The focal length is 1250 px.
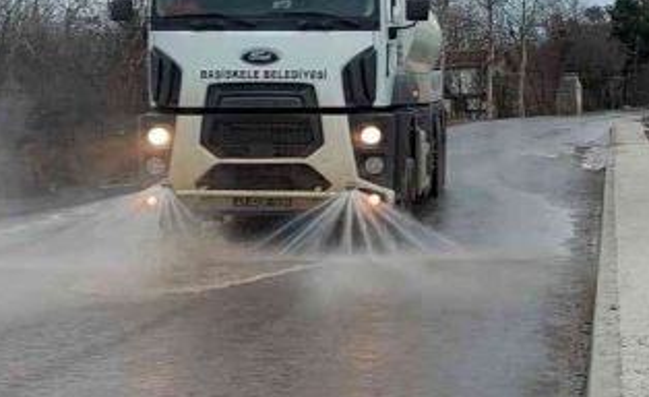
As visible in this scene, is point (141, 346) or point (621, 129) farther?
point (621, 129)

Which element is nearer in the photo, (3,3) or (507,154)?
(3,3)

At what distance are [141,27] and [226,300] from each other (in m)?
8.38

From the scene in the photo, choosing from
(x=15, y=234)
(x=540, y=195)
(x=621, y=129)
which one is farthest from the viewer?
(x=621, y=129)

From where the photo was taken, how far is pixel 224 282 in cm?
1097

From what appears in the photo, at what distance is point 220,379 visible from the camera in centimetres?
751

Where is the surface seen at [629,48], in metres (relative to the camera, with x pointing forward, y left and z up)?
(76.15, -18.93, 9.30)

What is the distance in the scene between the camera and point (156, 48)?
1244 centimetres

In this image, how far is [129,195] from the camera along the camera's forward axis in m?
18.9

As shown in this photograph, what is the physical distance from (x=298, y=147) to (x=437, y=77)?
22.0 feet

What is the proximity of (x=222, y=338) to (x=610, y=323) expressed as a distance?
2632mm

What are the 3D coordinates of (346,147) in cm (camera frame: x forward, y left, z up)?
(1220, -21, 49)

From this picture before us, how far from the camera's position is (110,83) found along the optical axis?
24.2 metres

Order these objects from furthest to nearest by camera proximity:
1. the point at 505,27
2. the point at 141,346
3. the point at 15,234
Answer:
the point at 505,27 > the point at 15,234 > the point at 141,346

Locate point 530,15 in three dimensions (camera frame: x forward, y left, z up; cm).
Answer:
(5973, -995, 887)

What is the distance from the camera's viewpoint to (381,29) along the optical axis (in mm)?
12372

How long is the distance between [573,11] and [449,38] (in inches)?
952

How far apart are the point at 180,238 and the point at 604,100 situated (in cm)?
6392

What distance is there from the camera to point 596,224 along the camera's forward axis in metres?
15.1

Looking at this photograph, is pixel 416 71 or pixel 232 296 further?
pixel 416 71

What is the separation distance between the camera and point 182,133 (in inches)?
485

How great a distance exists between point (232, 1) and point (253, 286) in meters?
3.17

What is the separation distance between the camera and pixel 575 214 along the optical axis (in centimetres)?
1622
